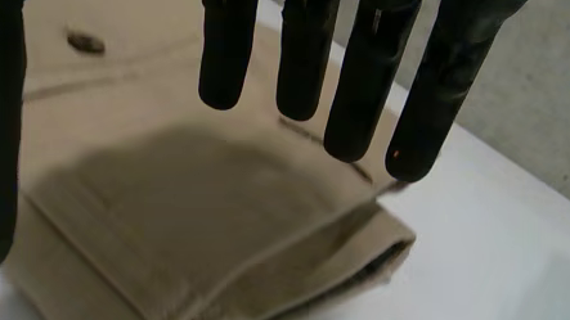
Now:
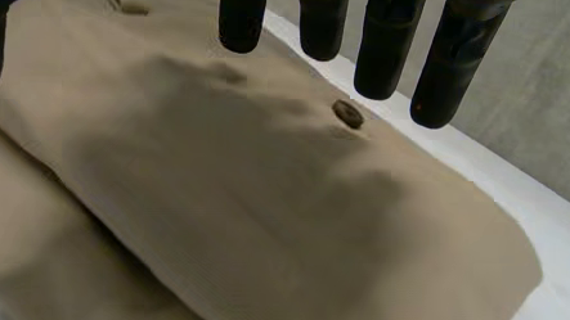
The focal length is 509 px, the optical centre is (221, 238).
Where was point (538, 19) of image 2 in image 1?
out of view
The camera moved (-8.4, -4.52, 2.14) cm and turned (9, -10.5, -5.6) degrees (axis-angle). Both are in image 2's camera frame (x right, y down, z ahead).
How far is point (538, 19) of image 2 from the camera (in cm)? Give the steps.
Same point in image 1: out of view, so can't triangulate
Depth by eye ≈ 61.3 cm
